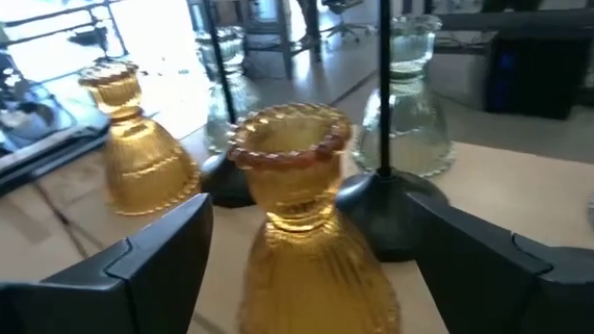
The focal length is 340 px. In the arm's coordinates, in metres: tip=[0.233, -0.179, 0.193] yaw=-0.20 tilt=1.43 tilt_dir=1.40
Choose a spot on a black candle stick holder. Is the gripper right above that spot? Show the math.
Black candle stick holder: at (372, 199)
Spot straight below the gripper: (316, 210)
Gap right in the image ≈ 0.027 m
Gap up in the image ≈ 0.052 m
Image right, in the arm's axes = (cos(yaw), sin(yaw)) = (cos(-0.20), sin(-0.20)) = (0.980, -0.199)
Image up, in the arm's axes = (-sin(yaw), cos(yaw)) = (0.199, 0.980)
Move = gap right × image right + gap up × image up = 0.027 × (0.980, -0.199) + 0.052 × (0.199, 0.980) = (0.037, 0.046) m
Target = tip + move = (0.233, -0.179) + (0.037, 0.046) = (0.270, -0.133) m
Length of the move = √(0.037² + 0.046²) = 0.059 m
Lined up (within 0.02 m)? 0.059 ≥ 0.02, so no
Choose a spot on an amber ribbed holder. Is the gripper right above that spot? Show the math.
Amber ribbed holder: at (153, 175)
Spot straight below the gripper: (316, 210)
Gap right in the image ≈ -0.107 m
Gap up in the image ≈ 0.104 m
Image right, in the arm's axes = (cos(yaw), sin(yaw)) = (cos(-0.20), sin(-0.20)) = (0.980, -0.199)
Image up, in the arm's axes = (-sin(yaw), cos(yaw)) = (0.199, 0.980)
Move = gap right × image right + gap up × image up = -0.107 × (0.980, -0.199) + 0.104 × (0.199, 0.980) = (-0.084, 0.123) m
Target = tip + move = (0.233, -0.179) + (-0.084, 0.123) = (0.149, -0.056) m
Length of the move = √((-0.084)² + 0.123²) = 0.149 m
Lined up (within 0.02 m)? 0.149 ≥ 0.02, so no
